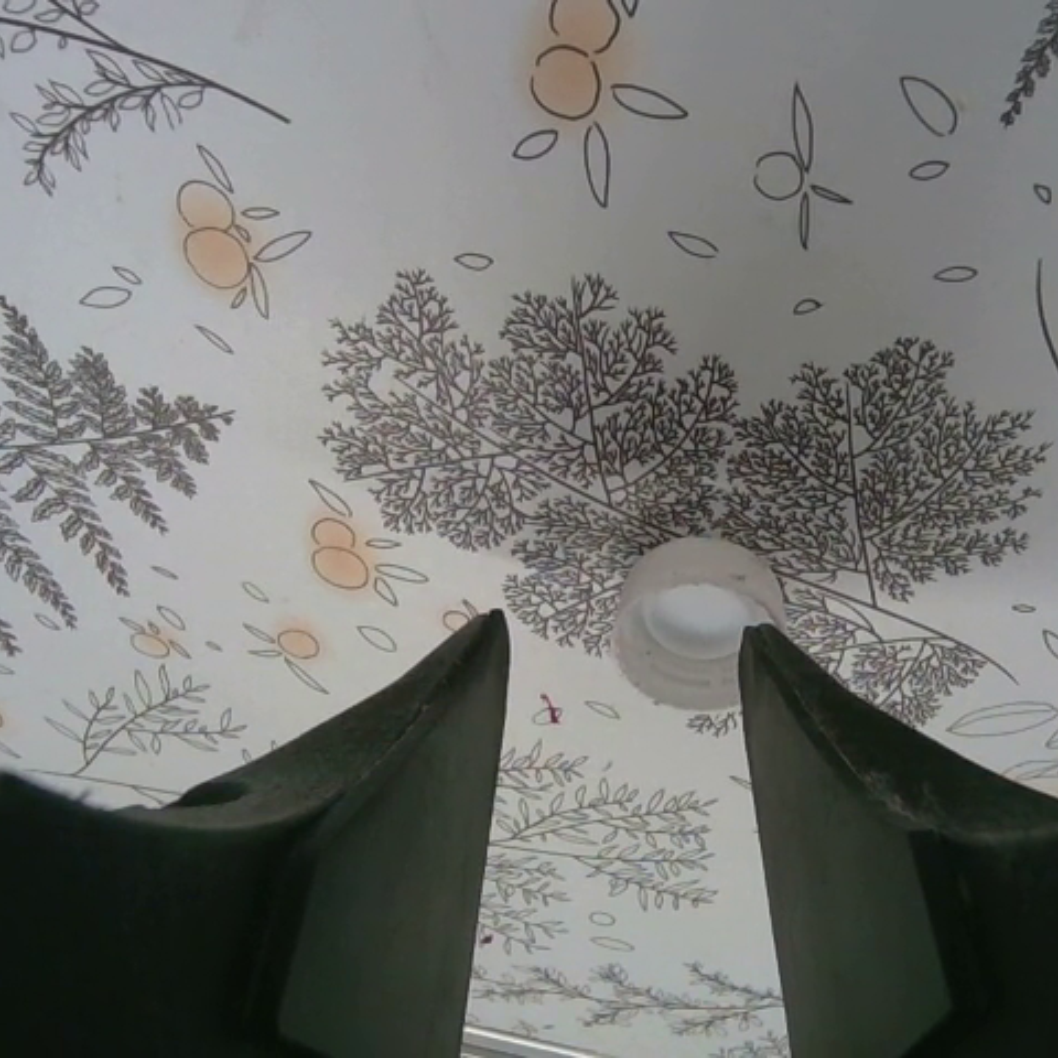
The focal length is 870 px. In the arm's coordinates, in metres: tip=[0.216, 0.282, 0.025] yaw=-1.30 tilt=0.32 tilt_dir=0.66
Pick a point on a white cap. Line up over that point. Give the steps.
White cap: at (695, 594)
Where the gripper would land: (631, 594)
Error right in the image ≈ 0.011 m
Error up in the image ≈ 0.000 m
Image right, in the arm's axes = (cos(yaw), sin(yaw)) = (cos(-1.30), sin(-1.30)) = (0.267, -0.964)
Image up, in the arm's axes = (-sin(yaw), cos(yaw)) = (0.964, 0.267)
Move = error right × image right + error up × image up = 0.011 × (0.267, -0.964) + 0.000 × (0.964, 0.267) = (0.003, -0.011) m
New position = tip + move = (0.216, 0.282) + (0.003, -0.011) = (0.219, 0.271) m
Distance to move = √(0.003² + (-0.011)²) = 0.011 m
Lined up before moving (within 0.02 m)? 0.011 < 0.02, so yes
